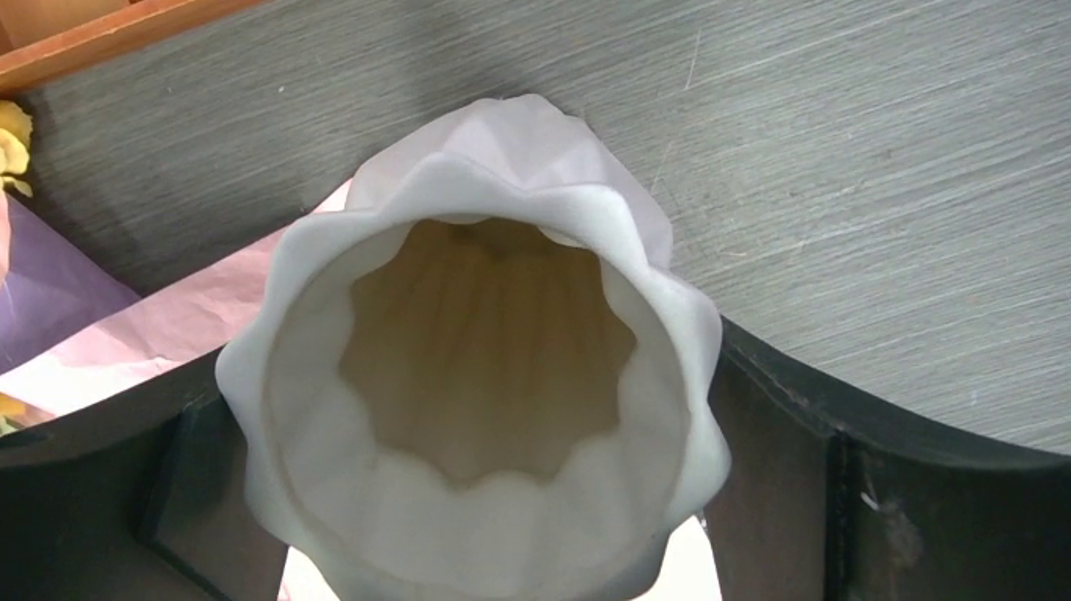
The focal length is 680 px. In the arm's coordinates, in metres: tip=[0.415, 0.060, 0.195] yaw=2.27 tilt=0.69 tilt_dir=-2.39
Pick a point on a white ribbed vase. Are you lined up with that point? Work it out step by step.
White ribbed vase: at (483, 367)
Where the gripper would land if lowered vertically: (520, 200)
Gap right in the picture ~ -0.003 m
Gap up in the picture ~ -0.009 m
Picture right, in the arm's axes = (cos(yaw), sin(yaw)) = (cos(2.27), sin(2.27)) = (-0.644, 0.765)
Picture up, in the arm's axes = (-sin(yaw), cos(yaw)) = (-0.765, -0.644)
Move = gap right * picture right + gap up * picture up = -0.003 * (-0.644, 0.765) + (-0.009) * (-0.765, -0.644) = (0.009, 0.004) m
Target = tip + move = (0.415, 0.060) + (0.009, 0.004) = (0.424, 0.064) m
Distance to move = sqrt(0.009**2 + 0.004**2) = 0.010 m
Lined up (within 0.02 m)? 0.010 < 0.02, so yes
